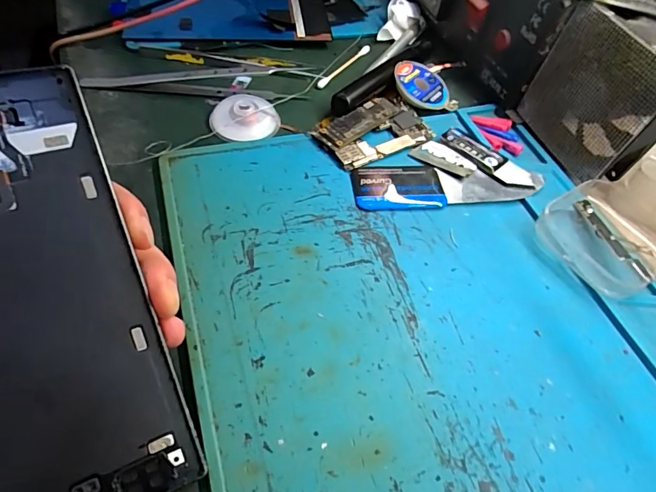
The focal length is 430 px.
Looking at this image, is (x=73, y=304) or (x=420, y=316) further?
(x=420, y=316)

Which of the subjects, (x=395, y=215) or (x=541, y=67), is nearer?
(x=395, y=215)

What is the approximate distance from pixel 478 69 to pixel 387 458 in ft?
0.907

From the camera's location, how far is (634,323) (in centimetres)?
22.0

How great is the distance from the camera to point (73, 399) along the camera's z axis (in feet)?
0.495

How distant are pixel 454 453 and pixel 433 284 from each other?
81 millimetres

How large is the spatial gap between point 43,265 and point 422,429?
0.161 metres

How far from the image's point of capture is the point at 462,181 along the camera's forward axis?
10.59 inches

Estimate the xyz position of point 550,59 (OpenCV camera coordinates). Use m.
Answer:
(0.142, -0.119, 0.274)

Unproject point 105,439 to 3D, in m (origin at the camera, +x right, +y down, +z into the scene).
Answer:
(-0.079, 0.069, 0.152)

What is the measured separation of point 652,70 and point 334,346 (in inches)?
8.41

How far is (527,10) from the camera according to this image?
27.0 cm

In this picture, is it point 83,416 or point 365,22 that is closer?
point 83,416

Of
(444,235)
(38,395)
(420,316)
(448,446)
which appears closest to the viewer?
(38,395)

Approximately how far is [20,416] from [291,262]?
0.126 m

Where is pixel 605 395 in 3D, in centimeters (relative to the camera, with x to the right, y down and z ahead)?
(12.9, 6.9, 19.9)

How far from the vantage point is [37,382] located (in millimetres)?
148

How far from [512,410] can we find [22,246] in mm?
207

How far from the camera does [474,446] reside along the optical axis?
18.1cm

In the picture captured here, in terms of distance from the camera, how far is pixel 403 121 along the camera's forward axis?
297 mm

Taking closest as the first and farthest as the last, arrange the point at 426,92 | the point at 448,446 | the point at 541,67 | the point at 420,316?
the point at 448,446 → the point at 420,316 → the point at 541,67 → the point at 426,92

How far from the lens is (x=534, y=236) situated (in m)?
0.248

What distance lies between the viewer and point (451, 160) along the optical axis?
28.1 cm
